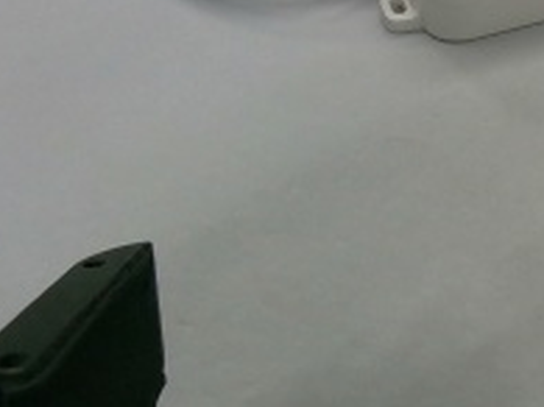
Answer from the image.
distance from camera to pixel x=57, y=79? Roughly 19.6 cm.
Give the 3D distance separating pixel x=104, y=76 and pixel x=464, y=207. Roughly 11.5 cm.
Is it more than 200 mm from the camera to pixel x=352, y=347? No.
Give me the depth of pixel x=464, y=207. Roughly 14.6 cm.
